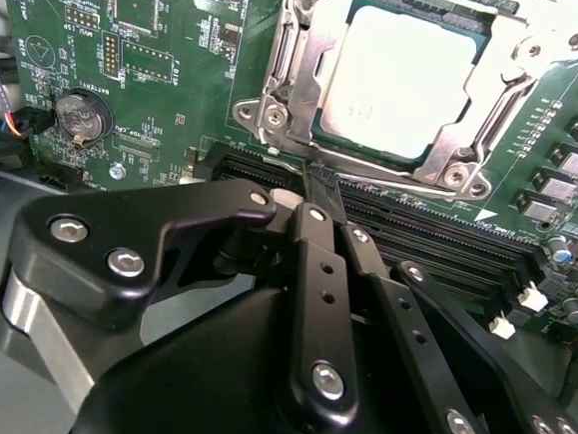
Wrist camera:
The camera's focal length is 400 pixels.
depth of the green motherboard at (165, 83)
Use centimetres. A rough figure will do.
roughly 15 cm
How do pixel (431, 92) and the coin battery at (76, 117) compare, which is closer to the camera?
pixel (431, 92)
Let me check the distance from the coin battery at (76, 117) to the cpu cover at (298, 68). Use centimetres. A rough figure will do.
roughly 9 cm
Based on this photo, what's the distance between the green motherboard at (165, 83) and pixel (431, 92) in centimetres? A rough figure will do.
roughly 10 cm
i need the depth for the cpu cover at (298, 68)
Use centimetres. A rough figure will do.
roughly 13 cm
